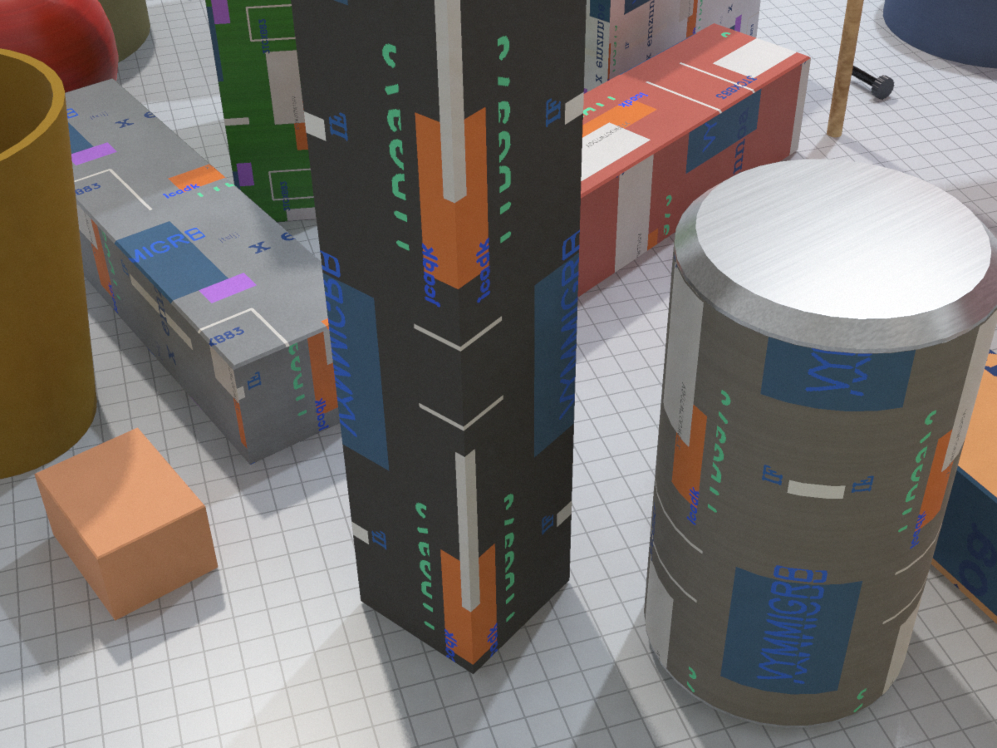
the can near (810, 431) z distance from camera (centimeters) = 26.3
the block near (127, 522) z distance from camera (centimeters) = 34.8
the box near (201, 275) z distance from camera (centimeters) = 41.1
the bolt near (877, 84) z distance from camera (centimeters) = 56.5
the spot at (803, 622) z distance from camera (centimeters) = 29.7
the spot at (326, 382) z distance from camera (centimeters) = 40.1
